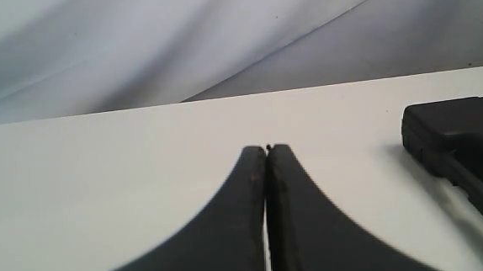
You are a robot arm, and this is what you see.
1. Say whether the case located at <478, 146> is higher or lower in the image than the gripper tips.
Higher.
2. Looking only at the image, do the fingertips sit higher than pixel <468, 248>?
Yes.
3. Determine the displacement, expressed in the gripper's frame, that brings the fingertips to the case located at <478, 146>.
Right: 9 in / down: 6 in / forward: 11 in.
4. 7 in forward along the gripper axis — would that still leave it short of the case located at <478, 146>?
Yes.
